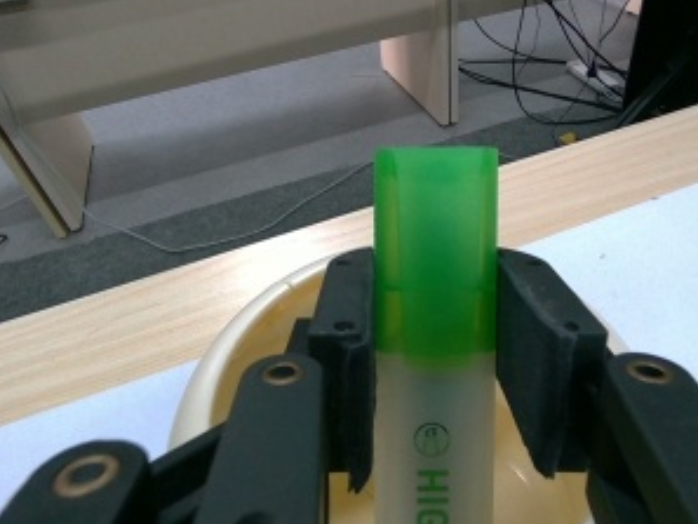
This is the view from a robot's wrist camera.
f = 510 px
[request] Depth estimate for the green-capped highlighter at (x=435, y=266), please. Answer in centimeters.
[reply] The depth is 9.1 cm.
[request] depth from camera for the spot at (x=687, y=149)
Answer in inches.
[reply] It's roughly 13.4 in from the lens.
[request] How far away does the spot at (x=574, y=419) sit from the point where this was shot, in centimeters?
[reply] It's 7.3 cm away.
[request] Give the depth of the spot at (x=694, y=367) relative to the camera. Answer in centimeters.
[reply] That's 20.0 cm.
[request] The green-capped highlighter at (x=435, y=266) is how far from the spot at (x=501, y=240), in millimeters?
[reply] Somewhere around 225 mm.
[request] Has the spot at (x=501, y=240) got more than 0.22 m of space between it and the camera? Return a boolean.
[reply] true
